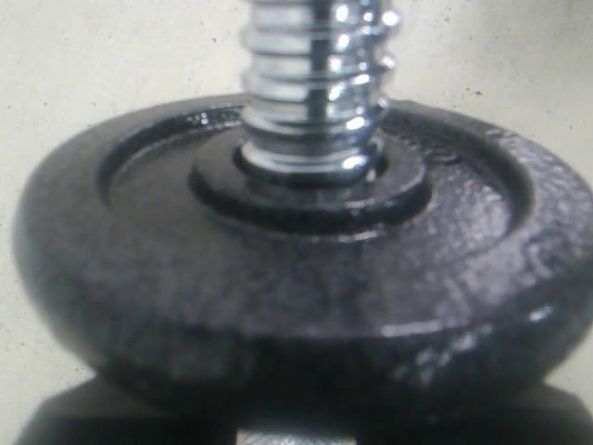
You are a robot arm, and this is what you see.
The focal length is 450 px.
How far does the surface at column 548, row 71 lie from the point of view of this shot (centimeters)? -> 23.1 cm.
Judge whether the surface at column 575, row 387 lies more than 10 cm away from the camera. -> Yes.
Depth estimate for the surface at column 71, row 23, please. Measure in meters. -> 0.260 m.
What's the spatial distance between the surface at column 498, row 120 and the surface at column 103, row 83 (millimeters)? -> 211 mm.
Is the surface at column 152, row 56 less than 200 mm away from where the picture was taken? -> No.
